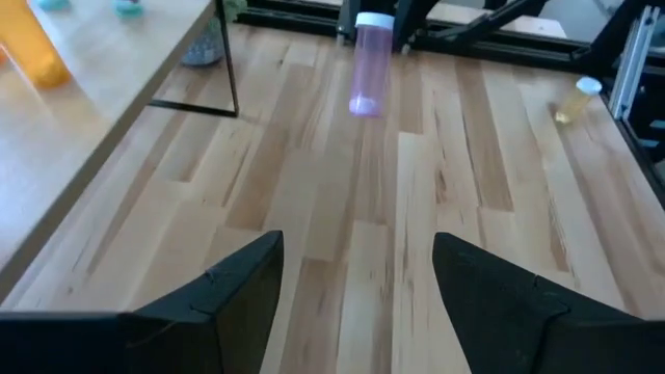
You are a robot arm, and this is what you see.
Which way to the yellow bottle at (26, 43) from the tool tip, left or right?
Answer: left
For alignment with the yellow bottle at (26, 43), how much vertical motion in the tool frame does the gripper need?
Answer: up 7 cm
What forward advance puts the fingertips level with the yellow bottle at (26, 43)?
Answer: 12 cm
